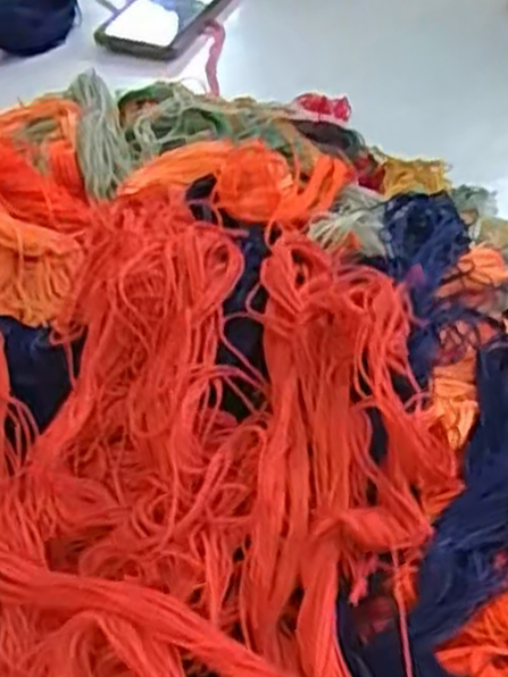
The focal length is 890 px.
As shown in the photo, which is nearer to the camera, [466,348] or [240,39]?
[466,348]

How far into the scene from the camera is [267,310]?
38.9cm

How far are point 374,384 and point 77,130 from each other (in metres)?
0.272

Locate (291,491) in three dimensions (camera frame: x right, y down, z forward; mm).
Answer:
(15, 61, 350)

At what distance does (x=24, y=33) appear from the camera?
0.769 metres

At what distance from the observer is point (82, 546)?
14.46 inches

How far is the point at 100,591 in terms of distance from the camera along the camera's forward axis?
0.336 meters

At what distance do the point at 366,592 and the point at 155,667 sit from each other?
0.082 m

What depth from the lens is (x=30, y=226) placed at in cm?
48.1

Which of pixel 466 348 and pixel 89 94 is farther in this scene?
pixel 89 94

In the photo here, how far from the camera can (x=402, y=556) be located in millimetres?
334

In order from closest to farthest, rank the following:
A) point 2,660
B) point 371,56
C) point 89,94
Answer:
1. point 2,660
2. point 89,94
3. point 371,56

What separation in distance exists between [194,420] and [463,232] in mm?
178

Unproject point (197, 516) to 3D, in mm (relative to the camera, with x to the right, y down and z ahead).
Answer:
(-22, 70, 345)

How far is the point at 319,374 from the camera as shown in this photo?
14.50 inches

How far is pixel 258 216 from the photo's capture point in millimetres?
468

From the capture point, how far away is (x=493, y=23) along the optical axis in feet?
2.579

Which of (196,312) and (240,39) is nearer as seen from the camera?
(196,312)

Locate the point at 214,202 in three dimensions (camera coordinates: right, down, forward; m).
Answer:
(-0.020, -0.068, 0.463)

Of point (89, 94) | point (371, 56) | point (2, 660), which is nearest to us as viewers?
point (2, 660)

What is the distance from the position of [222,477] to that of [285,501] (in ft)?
0.090

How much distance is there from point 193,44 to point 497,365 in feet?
1.555

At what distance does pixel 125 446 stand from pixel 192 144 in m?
0.201
